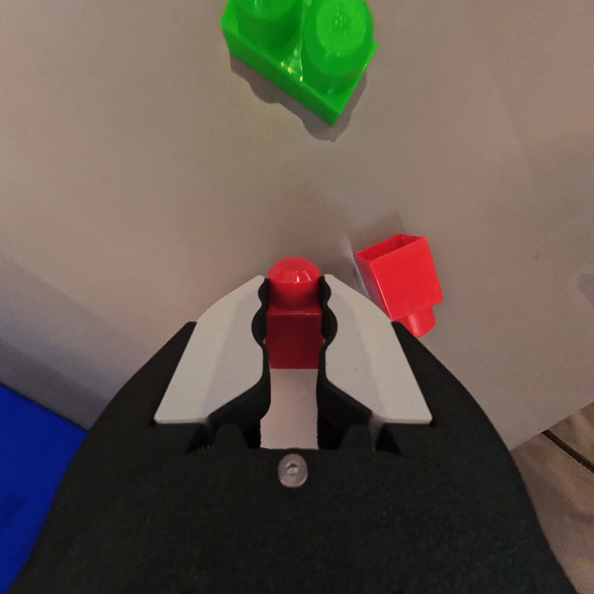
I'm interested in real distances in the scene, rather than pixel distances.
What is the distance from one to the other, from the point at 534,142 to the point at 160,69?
0.207 metres

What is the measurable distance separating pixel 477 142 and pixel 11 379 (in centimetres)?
33.7

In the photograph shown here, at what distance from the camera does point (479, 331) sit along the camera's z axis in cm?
17.7

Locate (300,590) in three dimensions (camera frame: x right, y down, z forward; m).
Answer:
(0.001, 0.043, 0.036)

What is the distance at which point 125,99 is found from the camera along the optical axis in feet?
0.424

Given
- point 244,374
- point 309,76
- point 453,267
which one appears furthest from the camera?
point 453,267

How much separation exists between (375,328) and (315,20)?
115 millimetres

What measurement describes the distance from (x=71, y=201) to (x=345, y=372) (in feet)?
0.580

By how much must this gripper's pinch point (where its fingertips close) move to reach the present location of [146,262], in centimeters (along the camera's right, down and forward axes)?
(-9.2, -1.2, 1.2)

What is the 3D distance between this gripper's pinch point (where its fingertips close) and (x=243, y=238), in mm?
42

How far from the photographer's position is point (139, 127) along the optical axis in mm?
133

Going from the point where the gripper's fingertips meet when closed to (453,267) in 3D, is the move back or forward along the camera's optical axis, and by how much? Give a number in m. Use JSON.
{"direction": "forward", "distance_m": 0.020}

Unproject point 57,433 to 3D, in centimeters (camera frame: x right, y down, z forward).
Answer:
(-16.6, 9.5, 17.3)

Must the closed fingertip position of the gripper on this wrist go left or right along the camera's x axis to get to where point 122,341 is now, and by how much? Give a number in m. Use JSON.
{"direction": "left", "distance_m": 0.117}

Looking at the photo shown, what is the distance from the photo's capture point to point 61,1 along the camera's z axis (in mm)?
117

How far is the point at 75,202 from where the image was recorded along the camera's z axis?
0.469ft

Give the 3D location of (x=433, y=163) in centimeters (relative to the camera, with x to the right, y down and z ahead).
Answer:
(7.9, -7.7, 14.4)

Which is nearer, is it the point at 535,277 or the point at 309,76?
the point at 309,76

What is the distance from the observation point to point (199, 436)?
60 millimetres

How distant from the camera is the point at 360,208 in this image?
0.492 feet

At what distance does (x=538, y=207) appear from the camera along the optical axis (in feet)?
0.502

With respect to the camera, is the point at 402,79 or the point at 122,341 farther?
the point at 122,341

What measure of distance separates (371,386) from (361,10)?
13.2cm

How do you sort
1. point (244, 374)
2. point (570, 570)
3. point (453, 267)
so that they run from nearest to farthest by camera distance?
point (244, 374)
point (453, 267)
point (570, 570)

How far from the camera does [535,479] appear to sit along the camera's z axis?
0.787ft

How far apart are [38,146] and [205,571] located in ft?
0.655
